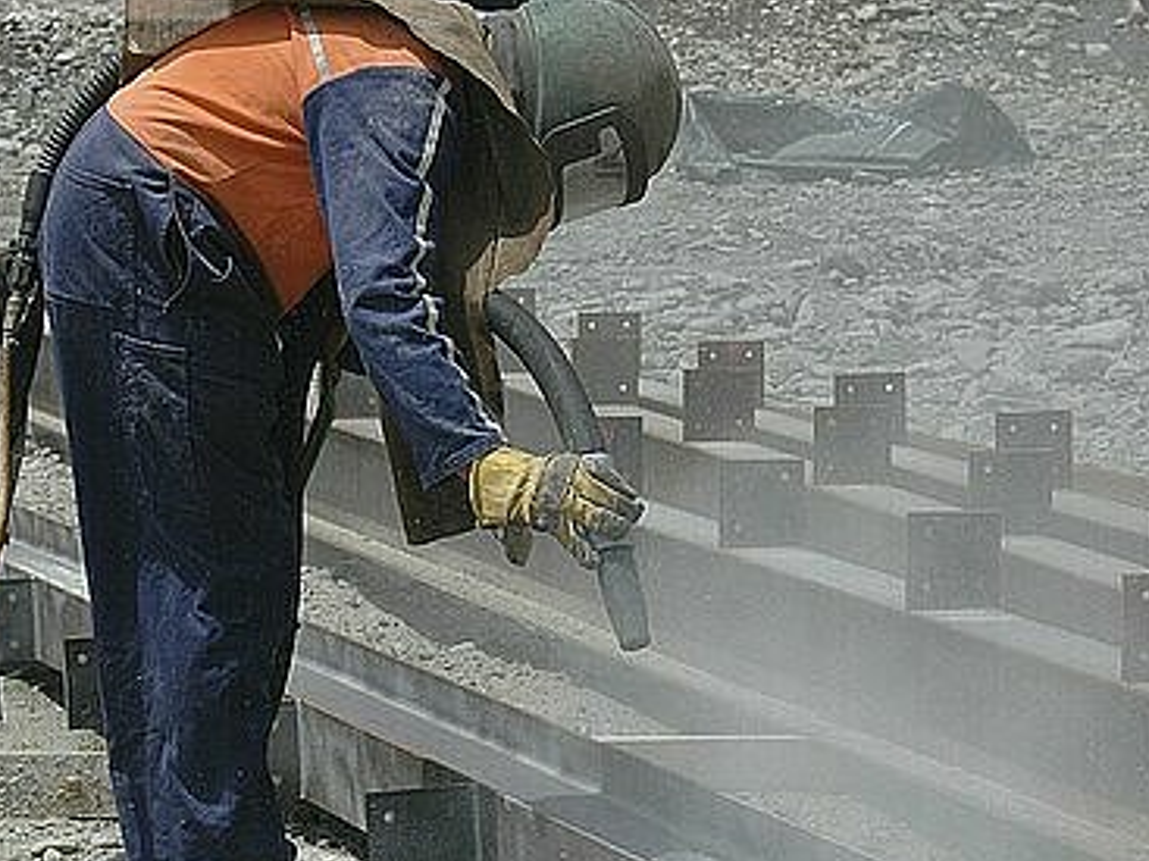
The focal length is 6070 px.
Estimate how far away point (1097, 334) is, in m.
20.453
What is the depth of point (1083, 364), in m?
19.766
